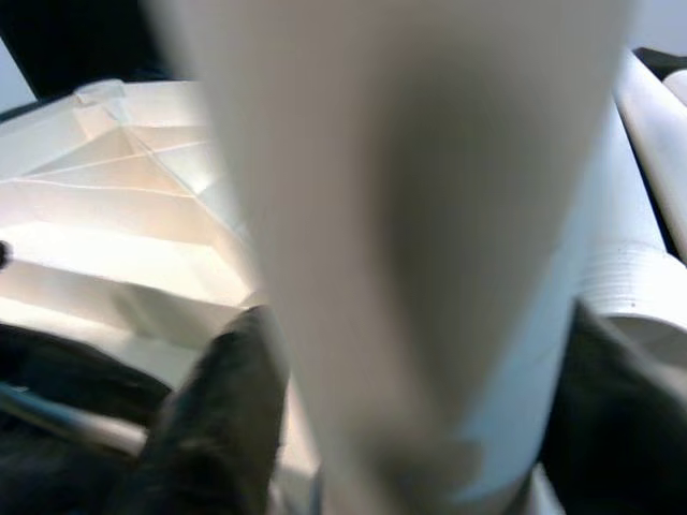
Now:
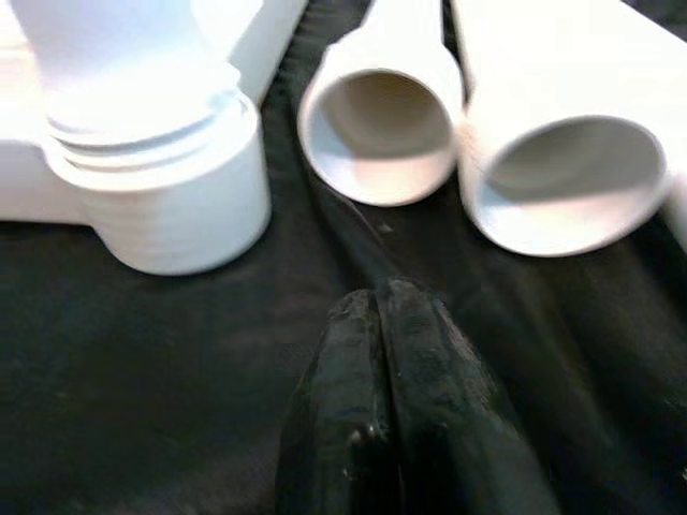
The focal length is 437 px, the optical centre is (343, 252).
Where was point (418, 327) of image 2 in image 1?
on the gripper
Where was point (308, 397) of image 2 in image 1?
on the gripper
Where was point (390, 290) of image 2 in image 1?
on the gripper
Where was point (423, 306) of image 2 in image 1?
on the gripper
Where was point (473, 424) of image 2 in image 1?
on the gripper
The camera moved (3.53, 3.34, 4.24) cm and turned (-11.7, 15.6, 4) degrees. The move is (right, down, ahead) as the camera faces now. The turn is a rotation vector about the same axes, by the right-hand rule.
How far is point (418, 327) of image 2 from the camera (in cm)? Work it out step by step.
Same point in image 1: it moves with the camera, so can't triangulate
Depth: about 6.6 cm
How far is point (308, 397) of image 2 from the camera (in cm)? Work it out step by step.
Same point in image 1: it moves with the camera, so can't triangulate
Depth: about 5.9 cm
